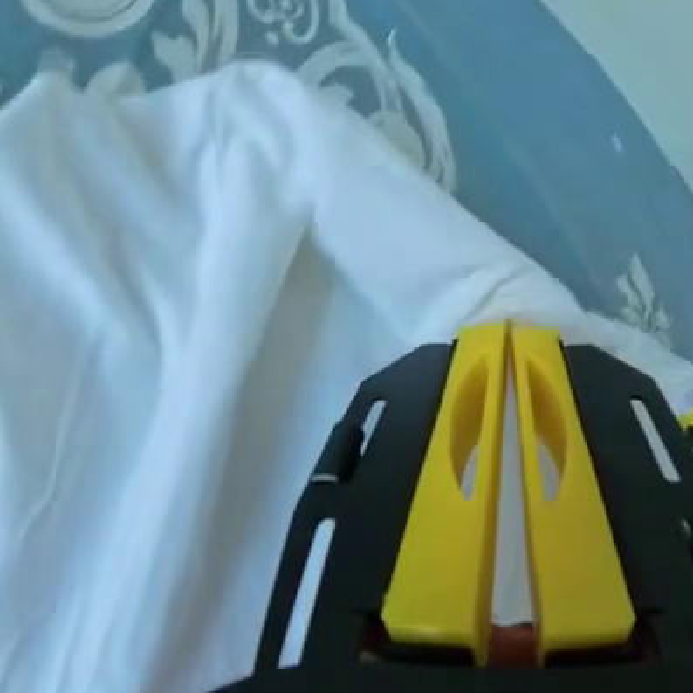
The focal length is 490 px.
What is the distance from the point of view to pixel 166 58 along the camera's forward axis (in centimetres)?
25.4

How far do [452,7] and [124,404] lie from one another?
495mm

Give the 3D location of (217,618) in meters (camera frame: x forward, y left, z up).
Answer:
(0.200, 0.063, -0.116)

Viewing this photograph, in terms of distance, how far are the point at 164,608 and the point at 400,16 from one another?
46.2 cm

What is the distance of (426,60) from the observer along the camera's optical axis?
397 mm

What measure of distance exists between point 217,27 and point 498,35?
1.229 feet

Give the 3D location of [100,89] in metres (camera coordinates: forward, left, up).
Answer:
(0.219, 0.130, 0.121)

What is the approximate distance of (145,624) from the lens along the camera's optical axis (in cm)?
17.5

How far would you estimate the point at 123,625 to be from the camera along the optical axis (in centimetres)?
17.1

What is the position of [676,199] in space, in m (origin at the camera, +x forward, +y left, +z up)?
(0.790, -0.631, 0.301)

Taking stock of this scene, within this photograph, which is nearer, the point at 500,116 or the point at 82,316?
the point at 82,316

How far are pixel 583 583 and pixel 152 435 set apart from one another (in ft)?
0.59

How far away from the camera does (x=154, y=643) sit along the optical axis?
6.89 inches

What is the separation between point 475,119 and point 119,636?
45.6cm

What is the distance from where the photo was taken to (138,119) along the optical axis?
0.24 m

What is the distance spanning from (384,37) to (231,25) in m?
0.15

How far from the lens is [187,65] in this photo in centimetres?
26.1

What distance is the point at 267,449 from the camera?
240mm

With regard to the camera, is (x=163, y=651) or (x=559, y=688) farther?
(x=163, y=651)

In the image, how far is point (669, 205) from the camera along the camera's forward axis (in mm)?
747

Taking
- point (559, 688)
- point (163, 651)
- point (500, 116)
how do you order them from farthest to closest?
point (500, 116) → point (163, 651) → point (559, 688)

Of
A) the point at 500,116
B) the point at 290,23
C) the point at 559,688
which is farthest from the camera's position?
the point at 500,116

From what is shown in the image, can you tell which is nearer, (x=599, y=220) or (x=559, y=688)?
(x=559, y=688)
